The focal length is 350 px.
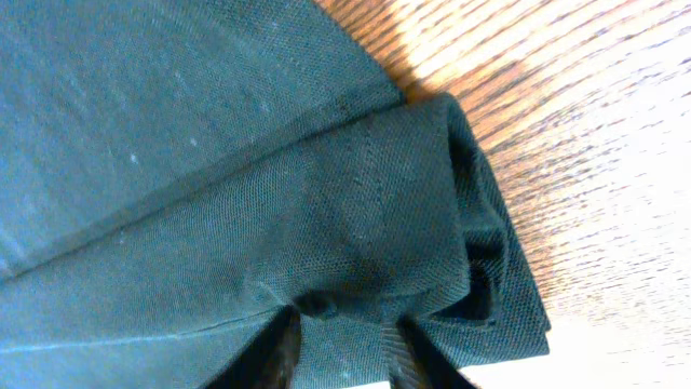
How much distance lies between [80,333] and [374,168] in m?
0.18

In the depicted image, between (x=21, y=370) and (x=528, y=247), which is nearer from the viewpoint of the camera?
(x=528, y=247)

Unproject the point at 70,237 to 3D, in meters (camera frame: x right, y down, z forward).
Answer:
(-0.120, 0.019, 0.153)

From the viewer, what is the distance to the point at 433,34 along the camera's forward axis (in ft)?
0.27

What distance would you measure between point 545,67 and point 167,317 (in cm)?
15.2

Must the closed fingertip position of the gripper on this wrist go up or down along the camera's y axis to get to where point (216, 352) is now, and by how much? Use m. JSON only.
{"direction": "down", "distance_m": 0.033}

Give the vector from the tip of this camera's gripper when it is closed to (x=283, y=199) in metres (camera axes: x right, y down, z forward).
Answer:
(-0.016, -0.033, 0.004)

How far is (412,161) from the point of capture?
0.08 meters

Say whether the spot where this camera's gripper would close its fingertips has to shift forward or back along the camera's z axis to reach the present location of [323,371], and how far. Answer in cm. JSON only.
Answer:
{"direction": "forward", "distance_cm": 2.9}

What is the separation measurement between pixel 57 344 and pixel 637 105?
258 mm

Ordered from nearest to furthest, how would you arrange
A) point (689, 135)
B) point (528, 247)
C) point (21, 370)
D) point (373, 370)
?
1. point (689, 135)
2. point (528, 247)
3. point (373, 370)
4. point (21, 370)

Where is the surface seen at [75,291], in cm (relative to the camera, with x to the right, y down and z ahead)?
(-12.4, 4.5, 16.1)

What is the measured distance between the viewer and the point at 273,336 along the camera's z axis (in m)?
0.07

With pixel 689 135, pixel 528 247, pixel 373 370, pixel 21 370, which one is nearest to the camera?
pixel 689 135

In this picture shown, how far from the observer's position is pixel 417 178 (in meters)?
0.08

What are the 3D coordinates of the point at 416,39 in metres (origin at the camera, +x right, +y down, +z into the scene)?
(0.018, -0.037, 0.084)

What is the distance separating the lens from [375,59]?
8.9 centimetres

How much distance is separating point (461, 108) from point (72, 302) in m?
0.19

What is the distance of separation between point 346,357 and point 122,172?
10.4 centimetres

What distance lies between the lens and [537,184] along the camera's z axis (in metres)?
0.09

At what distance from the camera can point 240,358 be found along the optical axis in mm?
63

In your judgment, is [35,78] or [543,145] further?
[35,78]

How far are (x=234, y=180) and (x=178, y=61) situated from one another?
0.04 m

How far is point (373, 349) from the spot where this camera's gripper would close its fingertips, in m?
0.03

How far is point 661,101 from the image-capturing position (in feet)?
0.25

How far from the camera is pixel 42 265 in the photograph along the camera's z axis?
0.17 metres
